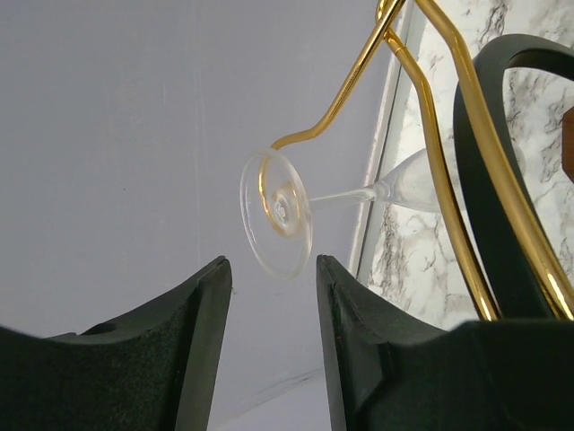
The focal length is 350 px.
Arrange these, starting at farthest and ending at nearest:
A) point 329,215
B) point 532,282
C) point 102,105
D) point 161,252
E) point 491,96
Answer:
point 329,215
point 161,252
point 102,105
point 491,96
point 532,282

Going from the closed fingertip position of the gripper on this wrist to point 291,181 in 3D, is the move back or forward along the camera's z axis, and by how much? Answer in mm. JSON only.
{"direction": "forward", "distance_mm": 30}

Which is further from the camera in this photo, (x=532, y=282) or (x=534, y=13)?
(x=534, y=13)

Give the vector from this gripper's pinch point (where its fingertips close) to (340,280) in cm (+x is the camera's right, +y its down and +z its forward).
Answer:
(2.3, 0.0, -3.8)

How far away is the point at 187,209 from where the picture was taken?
37.1 centimetres

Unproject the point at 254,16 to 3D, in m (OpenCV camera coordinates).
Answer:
(-0.033, -0.188, 0.323)

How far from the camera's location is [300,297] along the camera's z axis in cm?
53.0

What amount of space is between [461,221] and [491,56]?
0.239 ft

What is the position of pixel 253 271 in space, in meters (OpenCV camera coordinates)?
(-0.048, 0.066, 0.457)

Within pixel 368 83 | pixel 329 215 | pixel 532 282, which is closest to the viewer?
pixel 532 282

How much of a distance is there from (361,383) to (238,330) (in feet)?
1.475

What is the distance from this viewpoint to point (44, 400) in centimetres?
4.1

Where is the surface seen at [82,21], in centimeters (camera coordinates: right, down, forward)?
(-15.5, -14.8, 26.0)

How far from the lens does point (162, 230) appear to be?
36.5cm

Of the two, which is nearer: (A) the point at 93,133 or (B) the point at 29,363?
(B) the point at 29,363

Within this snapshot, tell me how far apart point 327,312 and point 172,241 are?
0.971 ft

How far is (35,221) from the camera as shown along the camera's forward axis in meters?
0.298

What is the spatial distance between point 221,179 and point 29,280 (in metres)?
0.200

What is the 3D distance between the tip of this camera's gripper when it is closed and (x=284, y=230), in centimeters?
4.8

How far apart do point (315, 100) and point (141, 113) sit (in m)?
0.187

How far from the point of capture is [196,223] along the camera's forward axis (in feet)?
1.256

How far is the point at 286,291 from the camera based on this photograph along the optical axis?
50.8 cm

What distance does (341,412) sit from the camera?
9.0 centimetres

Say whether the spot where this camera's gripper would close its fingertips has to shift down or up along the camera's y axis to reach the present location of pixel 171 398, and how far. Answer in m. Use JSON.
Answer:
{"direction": "down", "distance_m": 0.020}

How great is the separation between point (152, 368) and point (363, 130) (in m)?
0.431

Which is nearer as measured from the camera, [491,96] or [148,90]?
[491,96]

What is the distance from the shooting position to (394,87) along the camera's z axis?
0.426m
